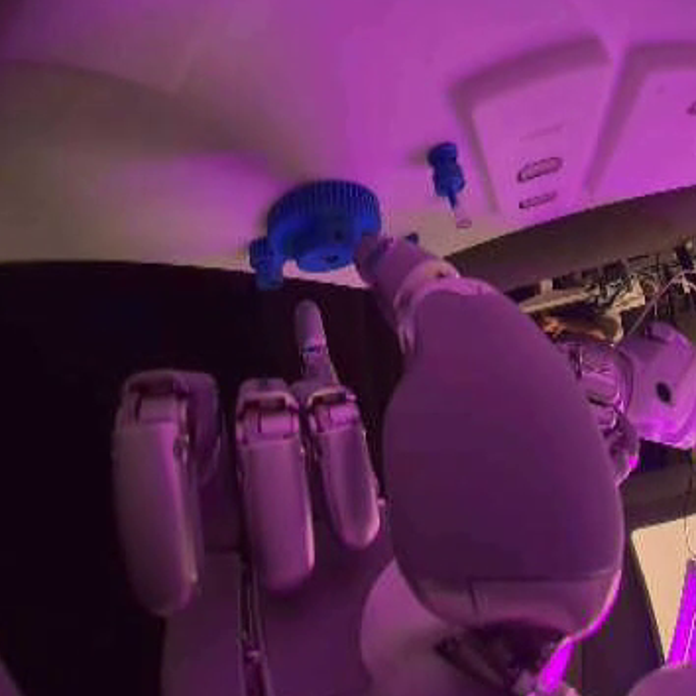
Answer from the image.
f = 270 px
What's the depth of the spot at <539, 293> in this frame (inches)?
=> 48.4
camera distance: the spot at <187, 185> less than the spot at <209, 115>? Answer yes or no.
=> No.
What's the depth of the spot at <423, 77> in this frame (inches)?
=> 2.5
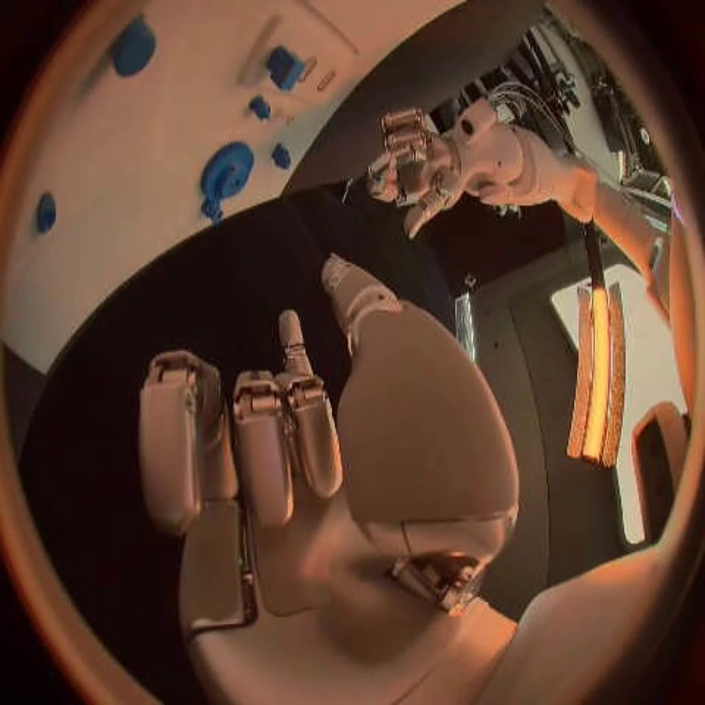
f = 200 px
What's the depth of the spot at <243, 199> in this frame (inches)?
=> 8.9
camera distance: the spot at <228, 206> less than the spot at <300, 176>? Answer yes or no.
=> Yes.
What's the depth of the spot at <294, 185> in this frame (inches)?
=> 12.5
